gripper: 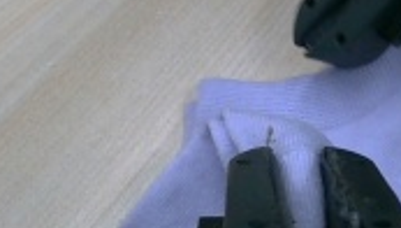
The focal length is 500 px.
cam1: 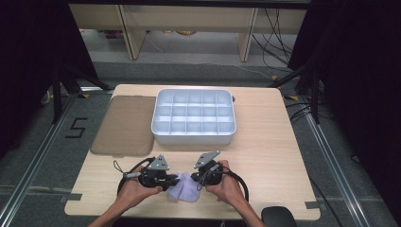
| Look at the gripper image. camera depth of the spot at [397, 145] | 6 inches |
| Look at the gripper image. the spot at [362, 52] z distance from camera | 5 inches |
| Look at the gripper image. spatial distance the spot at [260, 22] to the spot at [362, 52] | 2 inches |
